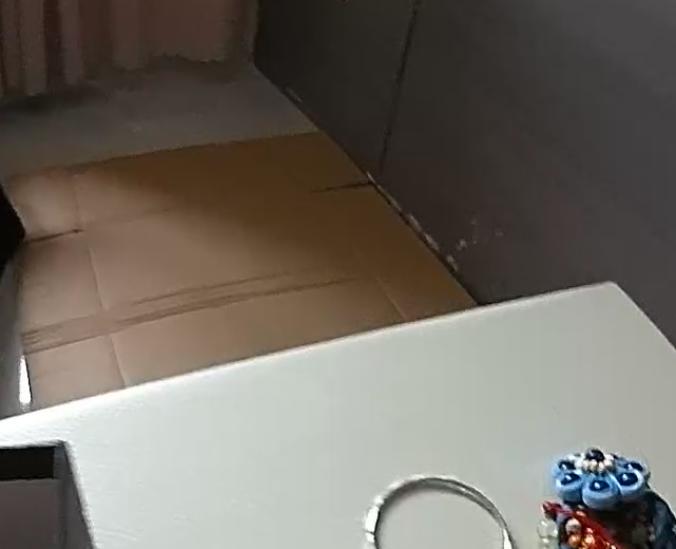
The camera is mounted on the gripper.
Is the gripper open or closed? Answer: It isn't possible to tell, because no gripper fingers can be clearly made out in the photo.
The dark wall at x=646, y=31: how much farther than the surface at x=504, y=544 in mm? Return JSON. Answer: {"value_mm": 453}
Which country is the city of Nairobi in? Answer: Nairobi is in Kenya.
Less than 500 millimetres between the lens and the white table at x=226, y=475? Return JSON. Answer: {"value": true}
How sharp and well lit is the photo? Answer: Dim and somewhat soft or blurry
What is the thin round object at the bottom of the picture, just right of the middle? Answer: A silver-coloured ring or bangle
